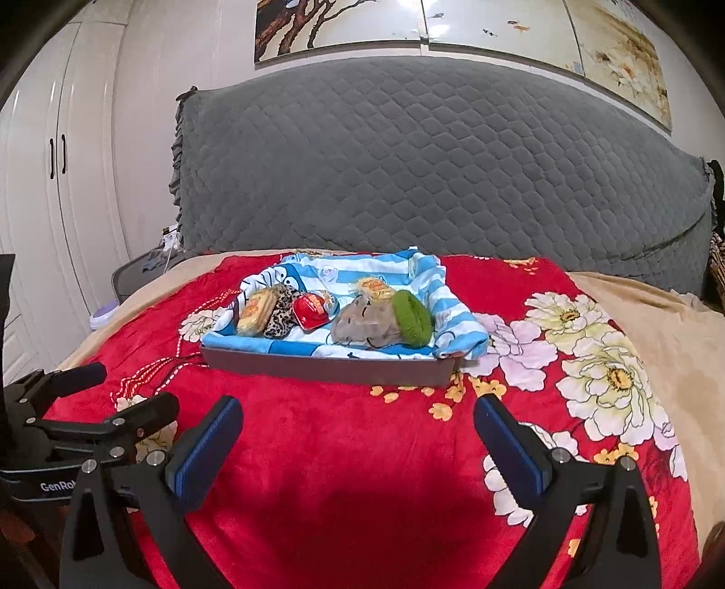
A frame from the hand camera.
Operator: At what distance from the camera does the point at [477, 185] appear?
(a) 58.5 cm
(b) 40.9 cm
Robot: a
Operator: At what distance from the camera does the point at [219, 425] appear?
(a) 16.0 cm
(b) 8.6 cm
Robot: b
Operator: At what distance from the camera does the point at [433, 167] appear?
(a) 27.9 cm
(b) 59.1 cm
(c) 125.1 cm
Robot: b
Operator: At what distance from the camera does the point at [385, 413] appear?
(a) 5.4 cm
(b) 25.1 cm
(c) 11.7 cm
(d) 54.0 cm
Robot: b
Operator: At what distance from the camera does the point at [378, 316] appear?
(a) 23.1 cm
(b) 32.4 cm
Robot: b
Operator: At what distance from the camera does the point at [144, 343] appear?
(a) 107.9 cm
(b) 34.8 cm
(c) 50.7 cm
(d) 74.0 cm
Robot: b
